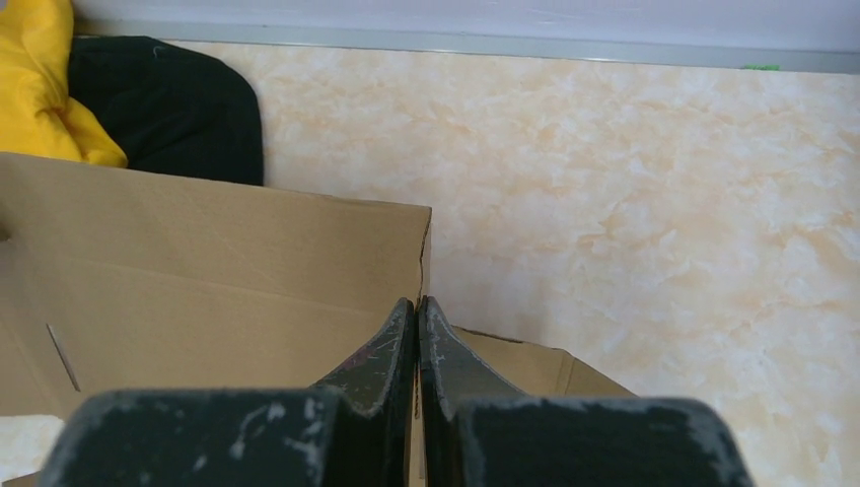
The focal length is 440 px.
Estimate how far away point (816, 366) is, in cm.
31.9
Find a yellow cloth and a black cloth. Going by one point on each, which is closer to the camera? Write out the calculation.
Yellow cloth: pixel (49, 126), depth ≈ 37.3 cm
Black cloth: pixel (171, 101), depth ≈ 41.3 cm
Comparison: 37.3 < 41.3
Closer: yellow cloth
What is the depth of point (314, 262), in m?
0.20
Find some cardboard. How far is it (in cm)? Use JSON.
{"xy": [187, 283], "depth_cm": 22.9}
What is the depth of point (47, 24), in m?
0.43
